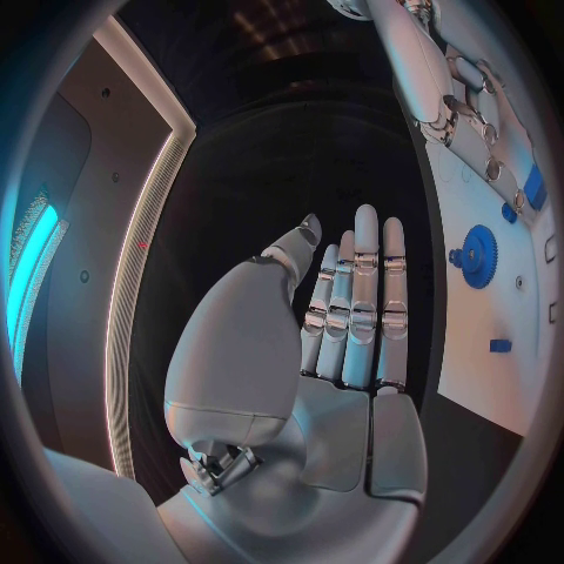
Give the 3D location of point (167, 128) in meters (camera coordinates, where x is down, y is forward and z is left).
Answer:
(-1.194, 1.009, 1.148)

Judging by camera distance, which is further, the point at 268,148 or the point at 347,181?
the point at 268,148

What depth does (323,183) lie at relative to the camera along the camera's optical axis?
1.769 feet

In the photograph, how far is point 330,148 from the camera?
0.570m

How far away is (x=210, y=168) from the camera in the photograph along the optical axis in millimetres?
916

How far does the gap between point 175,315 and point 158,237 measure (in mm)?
682

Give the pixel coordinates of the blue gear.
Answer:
(478, 254)

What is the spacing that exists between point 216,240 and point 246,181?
273 mm

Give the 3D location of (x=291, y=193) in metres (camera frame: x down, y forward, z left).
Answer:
(-0.278, 0.586, -0.025)

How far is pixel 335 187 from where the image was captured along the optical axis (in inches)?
20.34

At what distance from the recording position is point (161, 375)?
697 mm

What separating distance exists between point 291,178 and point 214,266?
0.451 meters

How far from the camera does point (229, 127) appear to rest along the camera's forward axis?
0.996 metres

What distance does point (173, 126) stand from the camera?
105.2 centimetres

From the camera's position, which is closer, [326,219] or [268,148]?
[326,219]

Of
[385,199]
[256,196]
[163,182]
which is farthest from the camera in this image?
[163,182]

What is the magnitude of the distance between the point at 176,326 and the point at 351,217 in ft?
2.900

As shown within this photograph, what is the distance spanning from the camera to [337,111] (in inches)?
24.34
